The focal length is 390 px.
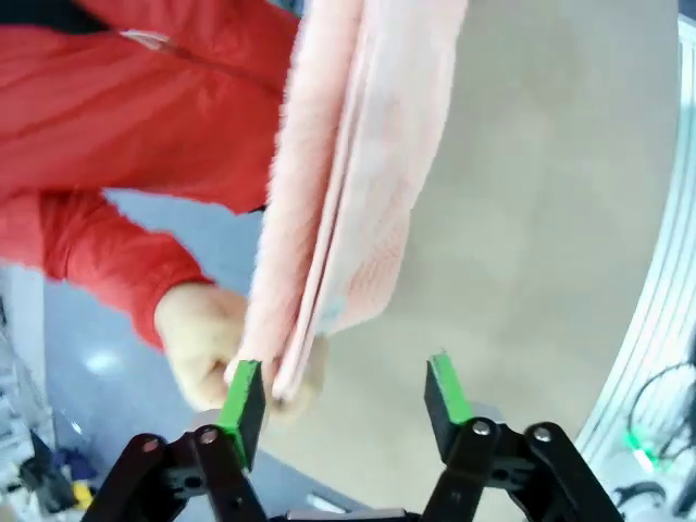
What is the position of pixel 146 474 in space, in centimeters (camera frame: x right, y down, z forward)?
(-5.4, 5.6, 8.6)

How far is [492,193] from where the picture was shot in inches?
21.92

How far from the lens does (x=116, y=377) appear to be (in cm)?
233.9

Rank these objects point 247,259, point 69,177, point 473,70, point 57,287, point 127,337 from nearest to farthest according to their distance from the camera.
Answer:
point 69,177 < point 473,70 < point 247,259 < point 127,337 < point 57,287

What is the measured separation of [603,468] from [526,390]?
0.333 meters

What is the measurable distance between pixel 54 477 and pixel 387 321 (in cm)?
313.1

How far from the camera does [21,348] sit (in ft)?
10.009

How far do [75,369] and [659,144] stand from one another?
3.561 m

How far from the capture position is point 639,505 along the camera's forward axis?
44.4 cm

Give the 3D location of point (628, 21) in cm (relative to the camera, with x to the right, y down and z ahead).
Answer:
(46.0, -40.2, 43.1)

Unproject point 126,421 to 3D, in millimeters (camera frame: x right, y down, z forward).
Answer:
(-1566, 1097, 2359)

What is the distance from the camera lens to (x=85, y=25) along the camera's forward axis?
0.287 metres

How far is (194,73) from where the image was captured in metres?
0.424

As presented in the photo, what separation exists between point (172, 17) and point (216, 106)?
0.140 metres

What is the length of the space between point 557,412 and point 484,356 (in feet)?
0.518

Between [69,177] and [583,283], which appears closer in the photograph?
[69,177]

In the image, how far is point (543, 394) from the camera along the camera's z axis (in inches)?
21.49

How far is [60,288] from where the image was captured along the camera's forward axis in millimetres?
2595

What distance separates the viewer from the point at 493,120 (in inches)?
21.41

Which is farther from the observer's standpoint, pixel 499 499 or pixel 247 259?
pixel 247 259

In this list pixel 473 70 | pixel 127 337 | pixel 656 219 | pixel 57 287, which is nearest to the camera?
pixel 656 219

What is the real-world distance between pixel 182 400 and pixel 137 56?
2144 millimetres

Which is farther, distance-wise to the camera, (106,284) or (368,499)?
(368,499)
